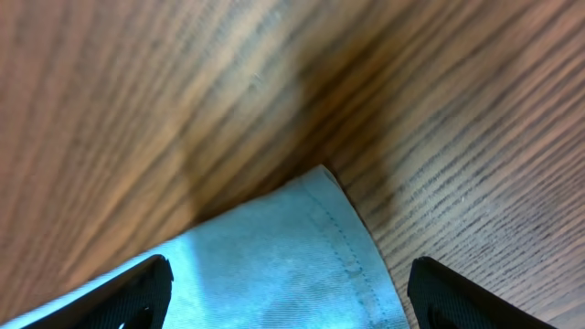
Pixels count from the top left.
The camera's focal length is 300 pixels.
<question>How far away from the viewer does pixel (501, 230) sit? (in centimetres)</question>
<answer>10.9 centimetres</answer>
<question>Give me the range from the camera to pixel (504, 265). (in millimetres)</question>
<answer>113 millimetres</answer>
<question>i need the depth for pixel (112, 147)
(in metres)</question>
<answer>0.113 metres</answer>
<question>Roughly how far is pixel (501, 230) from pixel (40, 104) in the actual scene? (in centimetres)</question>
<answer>17.8 centimetres</answer>
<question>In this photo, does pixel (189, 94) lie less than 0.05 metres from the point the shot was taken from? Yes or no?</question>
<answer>no</answer>
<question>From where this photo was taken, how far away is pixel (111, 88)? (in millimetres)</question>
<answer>105 millimetres</answer>
